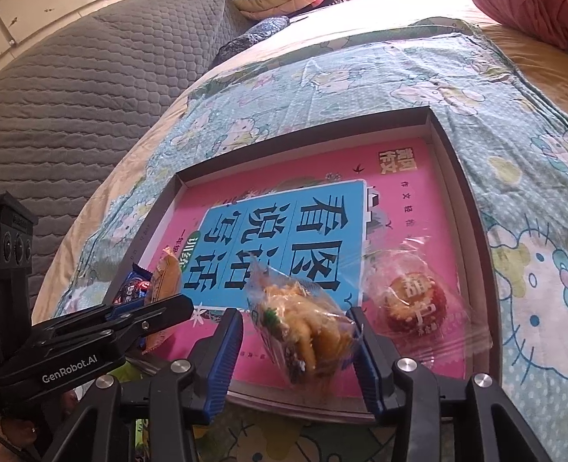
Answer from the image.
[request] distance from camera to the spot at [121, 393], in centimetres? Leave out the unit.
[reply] 6.3
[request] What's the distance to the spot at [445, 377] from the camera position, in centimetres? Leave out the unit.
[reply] 6.8
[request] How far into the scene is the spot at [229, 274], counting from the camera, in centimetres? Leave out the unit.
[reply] 20.3
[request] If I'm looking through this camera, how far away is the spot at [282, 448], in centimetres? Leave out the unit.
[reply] 10.8
